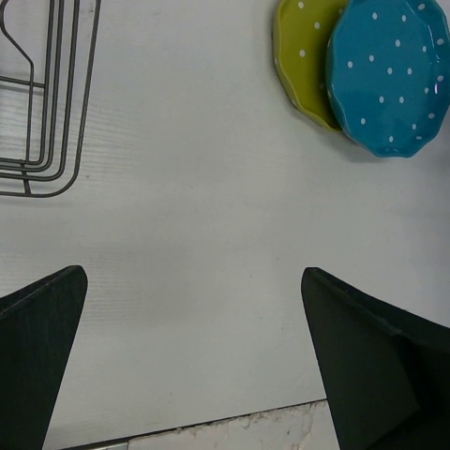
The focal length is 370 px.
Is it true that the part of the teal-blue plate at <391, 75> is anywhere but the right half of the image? no
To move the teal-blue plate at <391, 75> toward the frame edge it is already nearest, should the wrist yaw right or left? left
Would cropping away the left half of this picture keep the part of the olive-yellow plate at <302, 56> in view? yes
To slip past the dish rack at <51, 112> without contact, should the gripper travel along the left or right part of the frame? right
